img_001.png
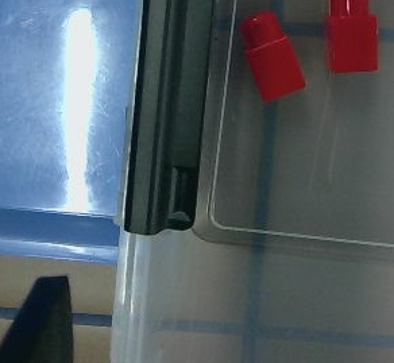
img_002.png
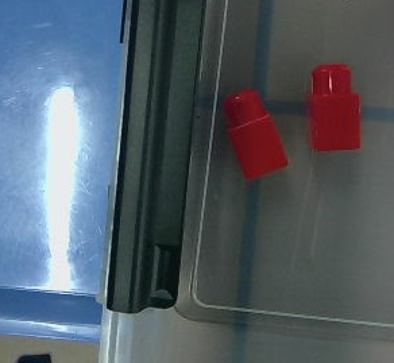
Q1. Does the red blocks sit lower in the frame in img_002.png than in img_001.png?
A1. yes

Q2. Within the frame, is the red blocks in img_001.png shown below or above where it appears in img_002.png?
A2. above

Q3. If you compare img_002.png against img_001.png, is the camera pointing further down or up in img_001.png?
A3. down

